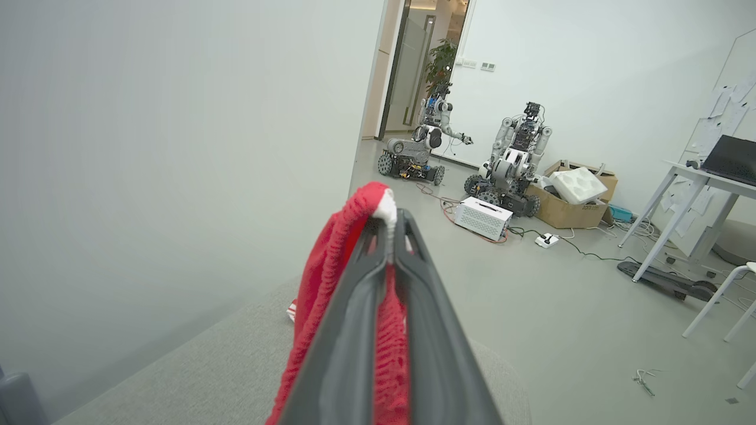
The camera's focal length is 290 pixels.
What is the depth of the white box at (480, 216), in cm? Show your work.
Real span ~ 36.0 cm
Opposite edges: (457, 206), (505, 227)
Apparent span = sqrt((505 - 457)**2 + (227 - 206)**2) = 52 px
Distance from the camera = focal length * real span / apparent span = 290 * 36.0 / 52 = 200.8 cm
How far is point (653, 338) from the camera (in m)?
1.371
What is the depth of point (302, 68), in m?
0.773
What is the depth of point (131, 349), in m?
0.619
